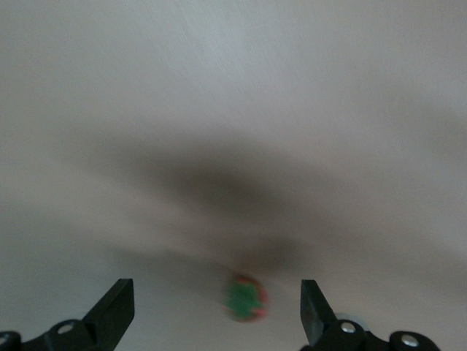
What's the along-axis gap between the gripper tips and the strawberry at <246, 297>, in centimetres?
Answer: 6 centimetres
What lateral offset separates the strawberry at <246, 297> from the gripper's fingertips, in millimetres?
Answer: right: 19 millimetres
